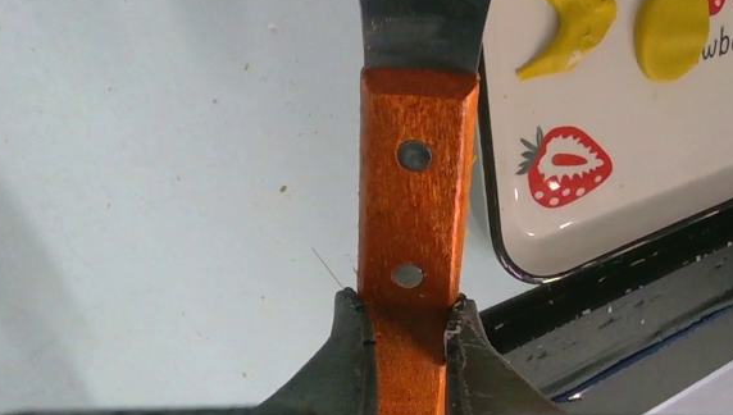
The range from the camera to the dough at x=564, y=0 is 260mm.
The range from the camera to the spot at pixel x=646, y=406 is 398mm.
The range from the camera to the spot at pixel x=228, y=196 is 241mm.
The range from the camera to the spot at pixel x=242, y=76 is 229mm.
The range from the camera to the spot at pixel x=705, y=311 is 391mm.
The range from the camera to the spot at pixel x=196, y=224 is 241mm.
